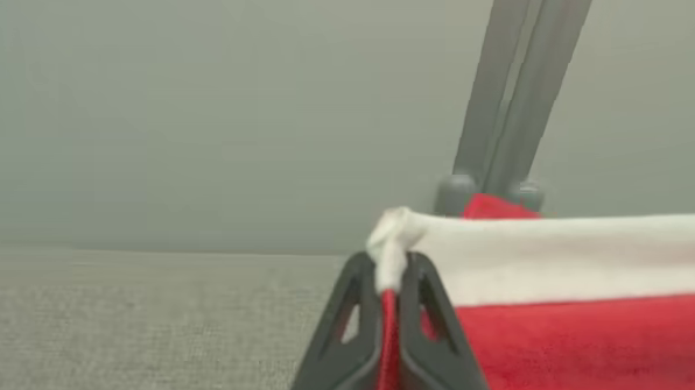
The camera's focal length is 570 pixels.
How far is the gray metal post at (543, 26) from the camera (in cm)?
48.2
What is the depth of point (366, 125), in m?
0.53
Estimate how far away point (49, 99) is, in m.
0.49
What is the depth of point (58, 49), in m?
0.46
